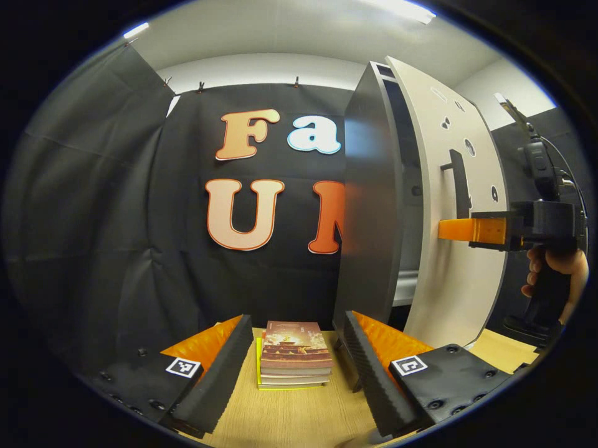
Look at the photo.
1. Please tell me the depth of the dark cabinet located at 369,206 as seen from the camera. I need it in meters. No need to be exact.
0.41 meters or so.
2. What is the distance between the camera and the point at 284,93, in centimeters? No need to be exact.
About 80 centimeters from the camera.
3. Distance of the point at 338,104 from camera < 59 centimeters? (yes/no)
no
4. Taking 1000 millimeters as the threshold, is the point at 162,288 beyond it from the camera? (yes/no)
no
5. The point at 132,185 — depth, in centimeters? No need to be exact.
Roughly 57 centimeters.
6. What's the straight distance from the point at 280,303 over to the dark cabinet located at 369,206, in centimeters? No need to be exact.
Estimated: 56 centimeters.
